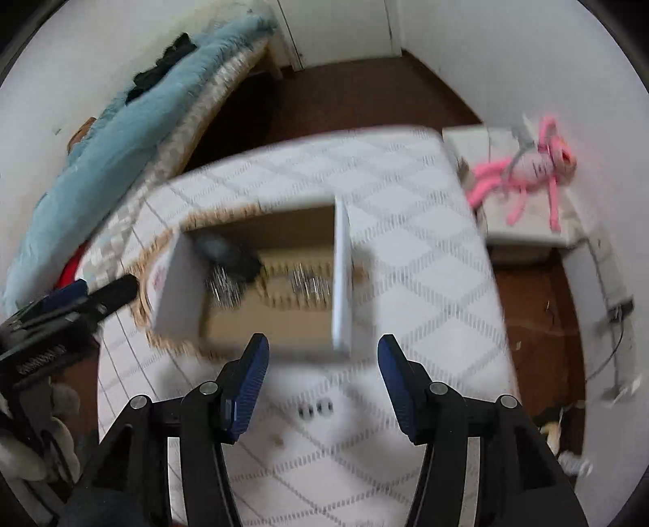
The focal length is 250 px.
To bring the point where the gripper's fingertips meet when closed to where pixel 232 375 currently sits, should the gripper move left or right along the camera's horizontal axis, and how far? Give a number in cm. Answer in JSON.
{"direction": "left", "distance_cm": 3.6}

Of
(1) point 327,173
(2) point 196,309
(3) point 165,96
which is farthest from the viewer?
(3) point 165,96

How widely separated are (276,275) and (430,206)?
186 mm

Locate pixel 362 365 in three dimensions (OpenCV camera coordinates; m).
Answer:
(0.035, 0.079, 0.208)

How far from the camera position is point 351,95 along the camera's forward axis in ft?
3.821

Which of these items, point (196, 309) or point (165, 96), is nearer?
point (196, 309)

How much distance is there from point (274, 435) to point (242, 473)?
2.43 inches

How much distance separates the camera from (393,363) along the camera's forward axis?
0.096 meters

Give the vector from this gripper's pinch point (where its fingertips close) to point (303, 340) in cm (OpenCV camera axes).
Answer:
(-1.9, 2.5, 9.9)

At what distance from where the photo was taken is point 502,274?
598mm

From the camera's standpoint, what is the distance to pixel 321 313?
9.22 inches

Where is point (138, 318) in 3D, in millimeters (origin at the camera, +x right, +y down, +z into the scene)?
(-270, 64, 291)

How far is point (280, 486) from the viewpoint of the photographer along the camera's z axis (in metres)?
0.171

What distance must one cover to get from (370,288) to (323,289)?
0.151ft

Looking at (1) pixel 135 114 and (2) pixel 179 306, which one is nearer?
(2) pixel 179 306

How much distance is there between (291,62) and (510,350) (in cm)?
230.5

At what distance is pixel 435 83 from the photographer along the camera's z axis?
3.569ft

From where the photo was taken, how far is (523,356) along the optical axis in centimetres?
49.4

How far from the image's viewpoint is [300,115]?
45.79 inches

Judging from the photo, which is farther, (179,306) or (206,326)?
(206,326)

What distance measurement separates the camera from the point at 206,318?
0.261 m

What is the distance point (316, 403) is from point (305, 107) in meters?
1.463

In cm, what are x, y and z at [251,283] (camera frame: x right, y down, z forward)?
(-7.6, 0.9, 26.4)

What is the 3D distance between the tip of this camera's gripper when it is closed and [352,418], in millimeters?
109

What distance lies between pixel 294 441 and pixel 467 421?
7.20 inches

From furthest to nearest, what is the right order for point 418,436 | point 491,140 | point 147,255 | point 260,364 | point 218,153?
1. point 218,153
2. point 491,140
3. point 147,255
4. point 260,364
5. point 418,436

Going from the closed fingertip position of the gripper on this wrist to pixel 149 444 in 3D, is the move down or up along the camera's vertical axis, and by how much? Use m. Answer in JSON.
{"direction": "down", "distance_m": 0.017}
